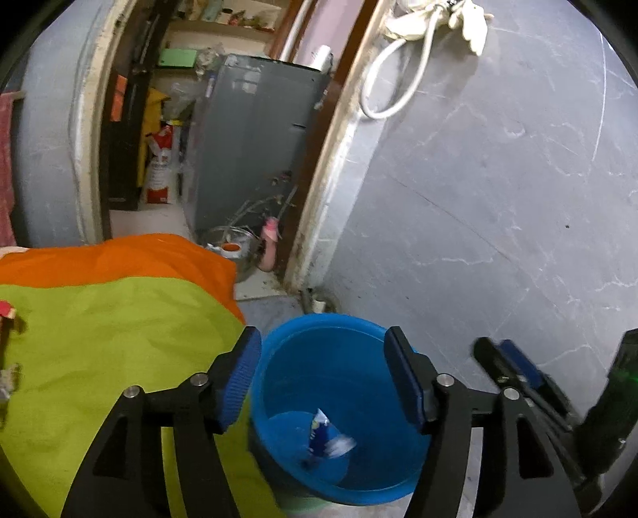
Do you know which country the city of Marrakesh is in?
Marrakesh is in Morocco.

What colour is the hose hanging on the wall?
White.

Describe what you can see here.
My black gripper is above a round plastic container with a small blue and white item inside, next to a colourful cloth and a marbled wall, with a cluttered storage area through a doorway behind.

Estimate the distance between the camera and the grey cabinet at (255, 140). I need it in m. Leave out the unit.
0.866

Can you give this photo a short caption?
A black gripper reaches over a blue bucket beside a bright green and orange cloth.

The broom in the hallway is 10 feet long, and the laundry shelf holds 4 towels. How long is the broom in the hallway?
The broom in the hallway is 10 feet long.

